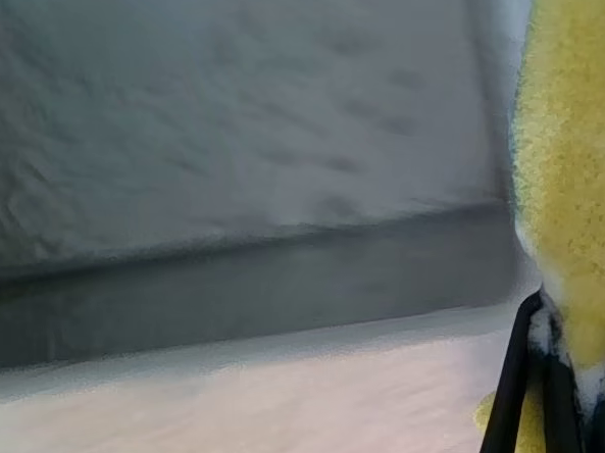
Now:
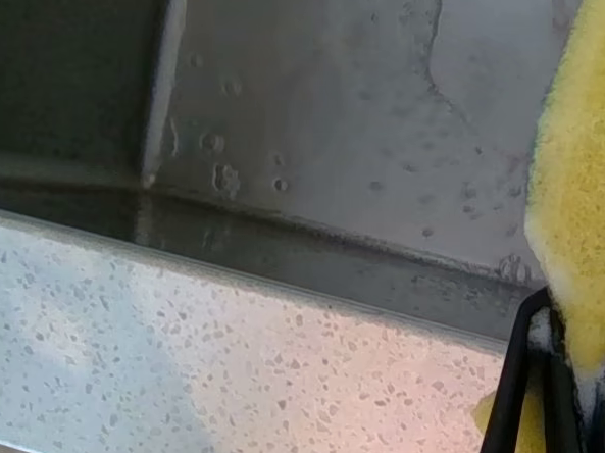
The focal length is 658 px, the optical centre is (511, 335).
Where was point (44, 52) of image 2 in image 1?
out of view
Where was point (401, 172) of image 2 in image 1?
[41, 178]
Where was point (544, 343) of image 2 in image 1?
on the gripper
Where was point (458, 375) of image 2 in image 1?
out of view
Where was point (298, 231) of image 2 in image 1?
out of view
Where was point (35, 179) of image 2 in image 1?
out of view
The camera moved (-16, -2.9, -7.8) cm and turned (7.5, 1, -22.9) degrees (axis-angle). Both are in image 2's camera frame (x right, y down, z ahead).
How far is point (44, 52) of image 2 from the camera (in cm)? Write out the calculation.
Same point in image 1: out of view, so can't triangulate
Depth ~ 40.0 cm
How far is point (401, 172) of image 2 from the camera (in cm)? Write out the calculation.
Same point in image 1: (41, 178)
Lens distortion: too large to triangulate
Depth ~ 48.2 cm
